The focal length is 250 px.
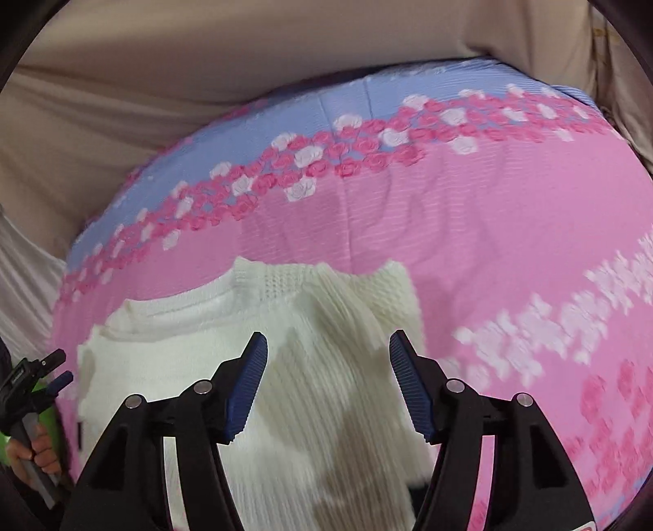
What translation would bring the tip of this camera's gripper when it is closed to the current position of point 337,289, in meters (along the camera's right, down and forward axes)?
(0.006, -0.026, 0.033)

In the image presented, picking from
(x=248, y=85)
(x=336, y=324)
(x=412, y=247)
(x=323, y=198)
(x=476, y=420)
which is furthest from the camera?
(x=248, y=85)

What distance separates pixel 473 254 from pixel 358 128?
0.663 ft

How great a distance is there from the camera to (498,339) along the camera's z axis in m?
0.15

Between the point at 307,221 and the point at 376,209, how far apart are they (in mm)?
66

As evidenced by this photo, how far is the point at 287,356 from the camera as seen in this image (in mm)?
165

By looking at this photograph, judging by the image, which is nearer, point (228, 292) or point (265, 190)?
point (228, 292)

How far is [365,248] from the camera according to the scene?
20.9 centimetres

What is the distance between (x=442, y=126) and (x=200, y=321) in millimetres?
337

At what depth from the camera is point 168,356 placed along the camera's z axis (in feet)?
0.70

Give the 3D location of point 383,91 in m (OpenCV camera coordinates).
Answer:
(0.081, -0.261, 0.283)

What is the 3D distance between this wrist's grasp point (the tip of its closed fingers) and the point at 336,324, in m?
0.03

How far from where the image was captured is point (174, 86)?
0.29 metres

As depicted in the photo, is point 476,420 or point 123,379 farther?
point 123,379

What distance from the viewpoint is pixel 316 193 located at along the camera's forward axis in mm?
250

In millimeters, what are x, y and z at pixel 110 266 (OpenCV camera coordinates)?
(-435, -16, 366)

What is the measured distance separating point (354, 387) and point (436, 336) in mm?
70

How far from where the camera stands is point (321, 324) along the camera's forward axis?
163 mm

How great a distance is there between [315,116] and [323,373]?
32.8cm

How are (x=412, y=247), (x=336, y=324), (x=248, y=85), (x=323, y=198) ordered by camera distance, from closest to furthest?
(x=336, y=324), (x=412, y=247), (x=323, y=198), (x=248, y=85)

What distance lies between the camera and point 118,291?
0.32m

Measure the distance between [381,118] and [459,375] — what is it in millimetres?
290

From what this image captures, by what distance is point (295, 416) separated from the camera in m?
0.14

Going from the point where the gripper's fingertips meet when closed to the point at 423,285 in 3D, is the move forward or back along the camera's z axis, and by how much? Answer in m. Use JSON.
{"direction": "forward", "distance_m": 0.052}

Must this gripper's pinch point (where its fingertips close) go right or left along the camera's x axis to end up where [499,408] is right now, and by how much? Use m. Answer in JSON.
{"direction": "right", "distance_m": 0.059}

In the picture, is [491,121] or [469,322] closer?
[469,322]

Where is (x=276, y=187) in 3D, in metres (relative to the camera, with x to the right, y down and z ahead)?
(-0.057, -0.100, 0.274)
